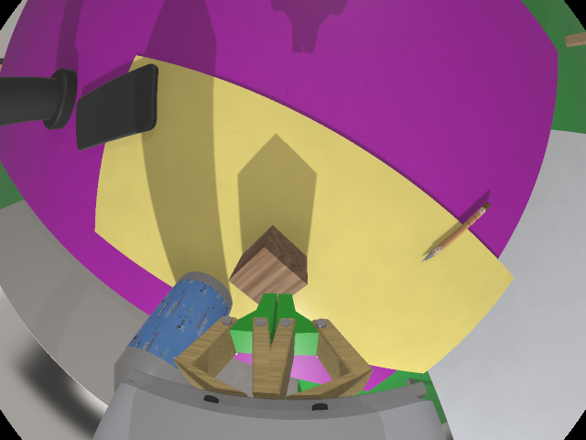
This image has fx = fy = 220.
What depth would a depth sensor at the camera report for the phone at (118, 108)? A rough figure will do. Tell me briefly. 0.15 m, roughly.
If I'm looking through this camera, how far away is the bottle at (174, 328)? A rough figure will do. Tell me briefly. I'd estimate 0.14 m.
Where along the depth axis is the block at (271, 267), counting from the camera? A rough figure will do. Tell me briefly. Depth: 0.15 m.
Can you estimate how far the block at (271, 267) is from the phone at (118, 108)? A rough figure will do. Tell me briefly. Around 0.22 m.
does pixel (124, 222) sit further than 0.08 m away from the lens Yes.
how far away is the pen at (458, 231) from the camera in this shot
A rough figure will do. Tell me briefly. About 0.18 m.
